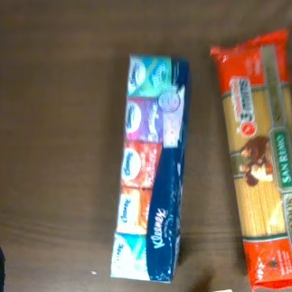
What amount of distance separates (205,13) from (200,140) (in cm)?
18.4

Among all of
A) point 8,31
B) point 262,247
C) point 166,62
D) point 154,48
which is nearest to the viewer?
point 262,247

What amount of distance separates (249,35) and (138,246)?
0.314 metres

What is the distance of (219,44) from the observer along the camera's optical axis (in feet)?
1.325

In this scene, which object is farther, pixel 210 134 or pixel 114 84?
pixel 114 84

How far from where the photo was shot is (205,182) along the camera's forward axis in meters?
0.386

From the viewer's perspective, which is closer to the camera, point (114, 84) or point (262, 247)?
point (262, 247)

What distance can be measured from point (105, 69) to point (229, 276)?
1.105 ft

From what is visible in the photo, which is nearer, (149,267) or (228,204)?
(149,267)

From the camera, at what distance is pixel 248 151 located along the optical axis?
343mm

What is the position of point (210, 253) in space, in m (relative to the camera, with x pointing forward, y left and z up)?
(0.372, -0.084, -0.141)

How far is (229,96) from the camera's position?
1.181 ft

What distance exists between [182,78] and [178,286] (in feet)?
0.873

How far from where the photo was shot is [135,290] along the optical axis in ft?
1.289

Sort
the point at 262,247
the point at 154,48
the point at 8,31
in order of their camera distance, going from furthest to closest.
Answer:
the point at 8,31
the point at 154,48
the point at 262,247

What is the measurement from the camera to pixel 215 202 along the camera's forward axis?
37.9cm

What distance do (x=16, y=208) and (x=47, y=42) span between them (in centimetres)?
25.5

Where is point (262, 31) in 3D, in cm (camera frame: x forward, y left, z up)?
(39.0, -16.1, 15.9)

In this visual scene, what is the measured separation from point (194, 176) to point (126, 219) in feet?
0.355

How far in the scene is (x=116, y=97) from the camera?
436mm

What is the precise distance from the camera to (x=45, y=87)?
18.50 inches

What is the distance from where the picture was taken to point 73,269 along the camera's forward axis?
42.1 cm

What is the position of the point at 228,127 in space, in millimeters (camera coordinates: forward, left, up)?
(361, -104, 24)
